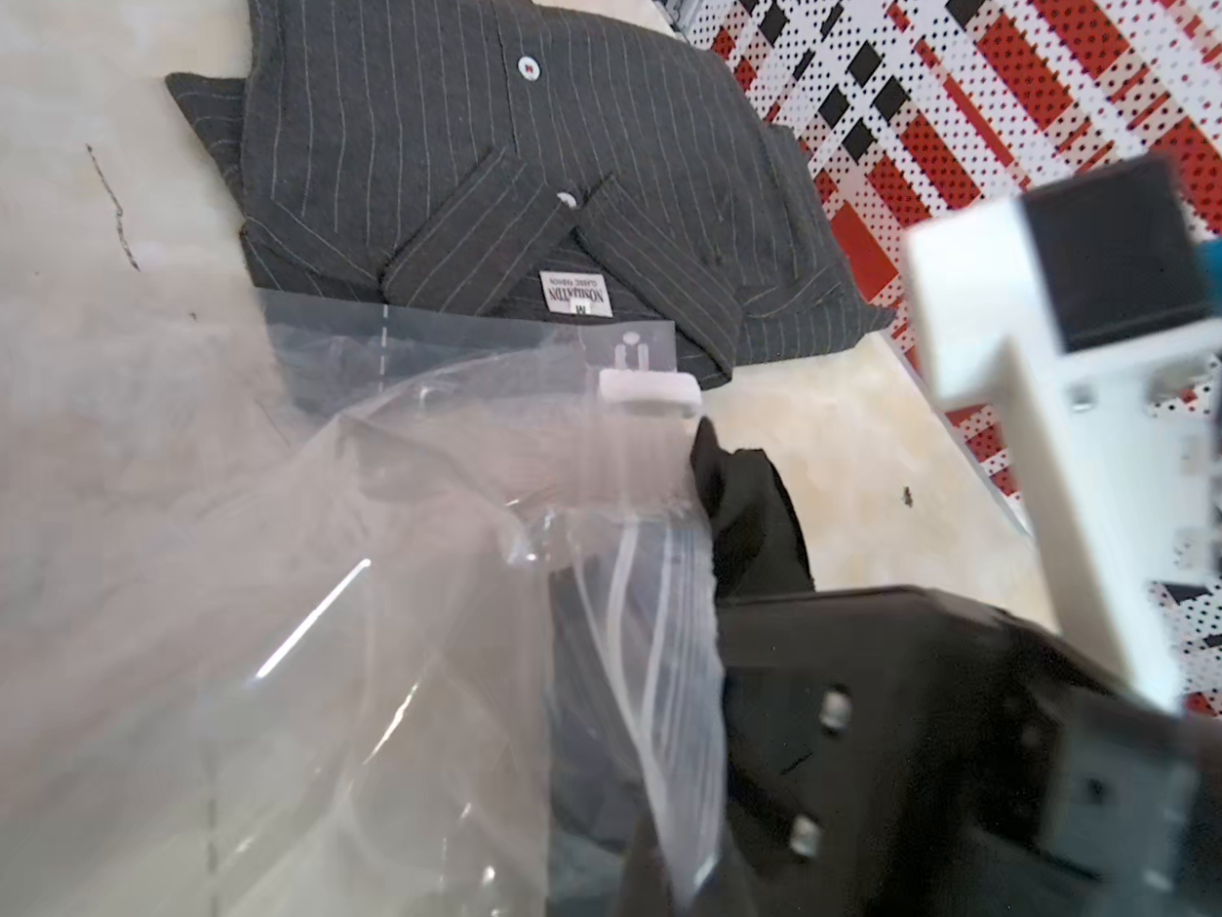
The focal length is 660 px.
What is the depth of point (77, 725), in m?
0.18
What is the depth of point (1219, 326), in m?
0.11
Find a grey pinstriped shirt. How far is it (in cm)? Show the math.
Location: (453, 143)
Endpoints: (181, 73), (854, 283)
Apparent size = √((854 − 181)² + (283 − 73)²) = 705 px
Physical size ≈ 33.3 cm
Depth = focal length × physical size ÷ apparent size = 660 × 33.3 ÷ 705 = 31.2 cm
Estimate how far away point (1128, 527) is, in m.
0.11
